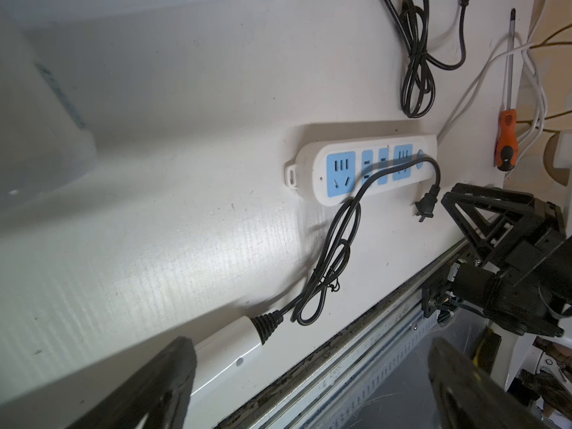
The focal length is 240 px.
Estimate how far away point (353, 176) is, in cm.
21.6
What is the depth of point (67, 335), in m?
0.140
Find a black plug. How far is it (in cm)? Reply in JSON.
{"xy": [424, 204], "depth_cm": 33.1}
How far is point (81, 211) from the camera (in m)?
0.133
